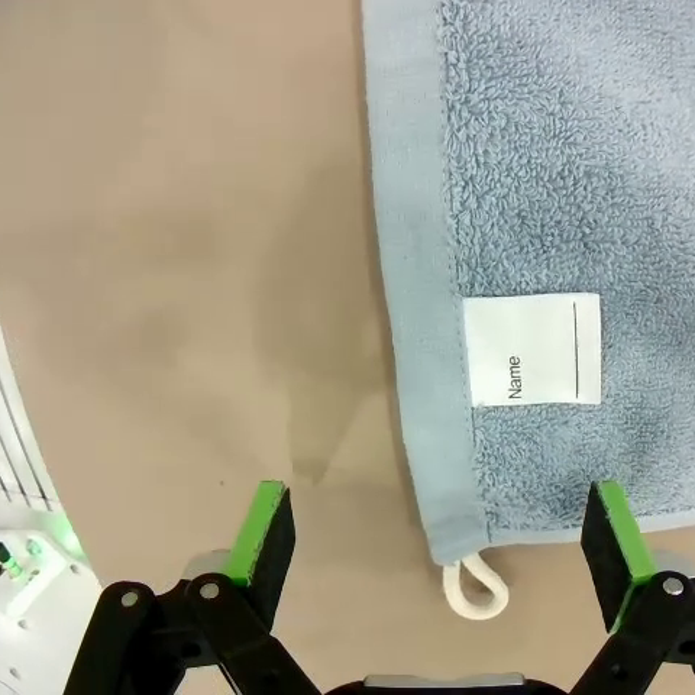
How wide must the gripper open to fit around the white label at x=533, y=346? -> Approx. 3.5 cm.
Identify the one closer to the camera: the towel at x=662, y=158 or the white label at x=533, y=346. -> The towel.
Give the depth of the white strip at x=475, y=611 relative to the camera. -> Approx. 17.0 cm.
